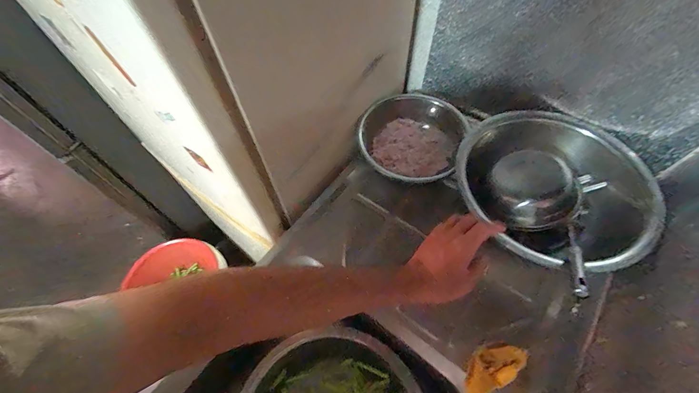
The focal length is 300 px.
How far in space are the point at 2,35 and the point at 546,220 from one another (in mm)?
1012

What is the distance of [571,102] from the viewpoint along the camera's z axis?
0.610m

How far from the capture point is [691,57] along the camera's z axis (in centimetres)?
46.4

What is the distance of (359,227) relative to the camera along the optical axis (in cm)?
62.7

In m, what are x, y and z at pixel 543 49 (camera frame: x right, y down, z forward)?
(0.365, -0.277, 0.574)

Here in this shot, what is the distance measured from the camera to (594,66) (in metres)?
0.548

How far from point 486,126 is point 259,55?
448 mm

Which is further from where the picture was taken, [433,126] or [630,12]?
[433,126]

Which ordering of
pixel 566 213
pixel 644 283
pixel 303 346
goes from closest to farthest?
pixel 644 283, pixel 566 213, pixel 303 346

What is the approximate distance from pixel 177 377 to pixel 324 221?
362 millimetres

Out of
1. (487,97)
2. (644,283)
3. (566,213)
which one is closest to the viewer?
(644,283)

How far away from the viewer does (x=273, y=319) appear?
58.4 centimetres

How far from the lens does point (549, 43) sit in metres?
0.562

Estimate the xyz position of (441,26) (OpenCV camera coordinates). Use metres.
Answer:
(0.200, -0.369, 0.662)

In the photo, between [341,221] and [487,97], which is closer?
[341,221]

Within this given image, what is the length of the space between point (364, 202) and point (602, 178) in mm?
490

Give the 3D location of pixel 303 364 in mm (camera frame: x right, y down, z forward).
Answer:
(-90, 328, 594)

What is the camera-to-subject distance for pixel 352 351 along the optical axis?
23.66 inches

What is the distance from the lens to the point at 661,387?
13.15 inches

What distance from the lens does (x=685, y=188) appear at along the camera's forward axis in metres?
0.505

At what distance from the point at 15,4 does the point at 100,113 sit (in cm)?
27.6

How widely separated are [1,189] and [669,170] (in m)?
2.954

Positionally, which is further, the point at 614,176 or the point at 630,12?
the point at 614,176
